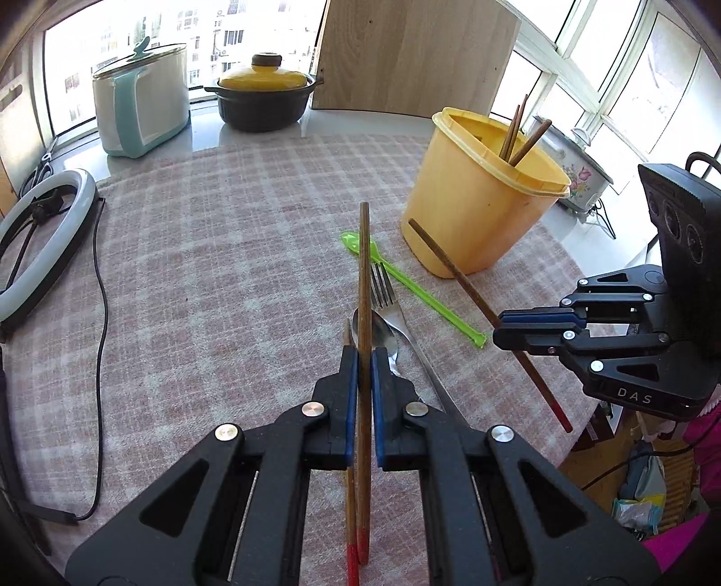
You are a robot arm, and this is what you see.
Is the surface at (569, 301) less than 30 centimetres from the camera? Yep
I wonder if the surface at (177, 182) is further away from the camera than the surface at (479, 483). Yep
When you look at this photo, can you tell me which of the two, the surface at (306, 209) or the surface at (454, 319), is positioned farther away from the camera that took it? The surface at (306, 209)
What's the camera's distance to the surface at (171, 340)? 17.4 centimetres
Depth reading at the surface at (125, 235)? 20.7 centimetres
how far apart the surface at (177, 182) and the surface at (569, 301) 40.5 centimetres
